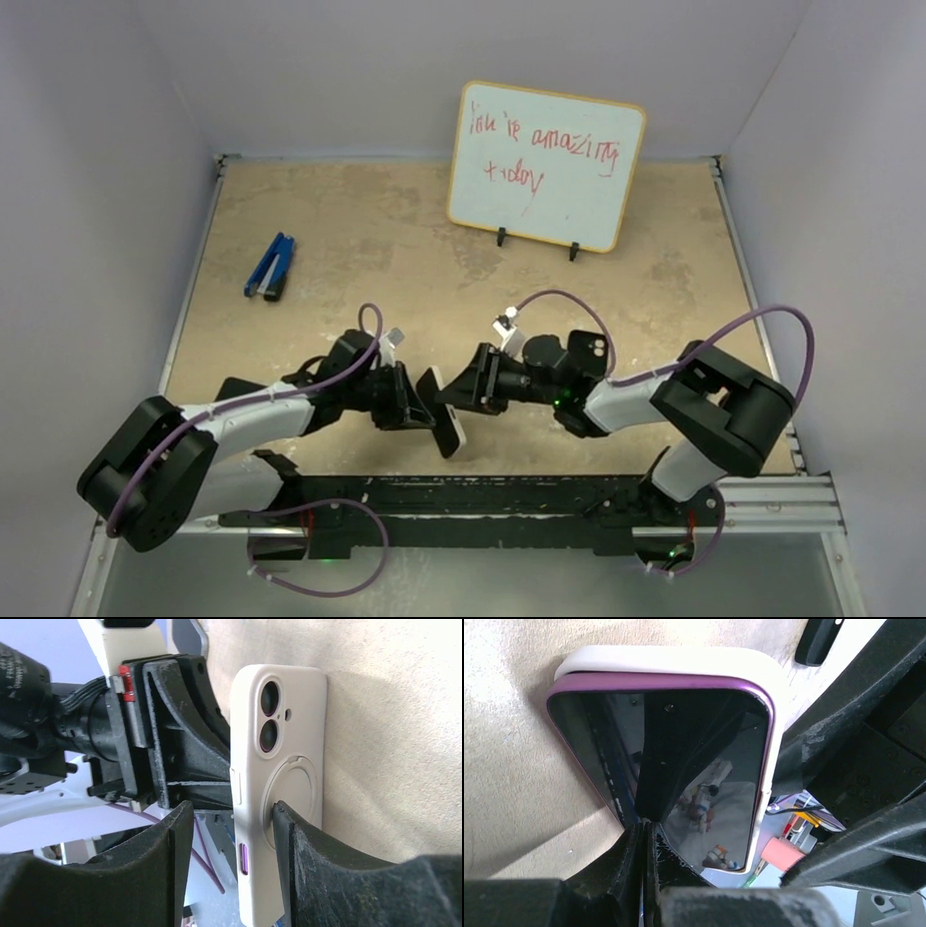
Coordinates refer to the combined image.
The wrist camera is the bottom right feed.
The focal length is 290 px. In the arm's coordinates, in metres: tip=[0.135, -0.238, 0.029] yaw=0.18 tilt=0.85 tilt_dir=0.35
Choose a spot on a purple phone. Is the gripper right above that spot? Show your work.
Purple phone: at (700, 744)
Going straight down, the gripper lands at: (612, 804)
Offset right in the picture ≈ 0.007 m
Offset up in the picture ≈ 0.058 m
Picture right, in the arm's axes = (cos(yaw), sin(yaw)) = (cos(0.18), sin(0.18)) = (0.984, 0.179)
Picture up, in the arm's axes = (-sin(yaw), cos(yaw)) = (-0.179, 0.984)
Move = offset right × picture right + offset up × picture up = 0.007 × (0.984, 0.179) + 0.058 × (-0.179, 0.984) = (-0.003, 0.058) m
Goal = tip + move = (0.135, -0.238) + (-0.003, 0.058) = (0.132, -0.180) m
Length of the move = √((-0.003)² + 0.058²) = 0.058 m
Lined up (within 0.02 m)? 0.058 ≥ 0.02, so no
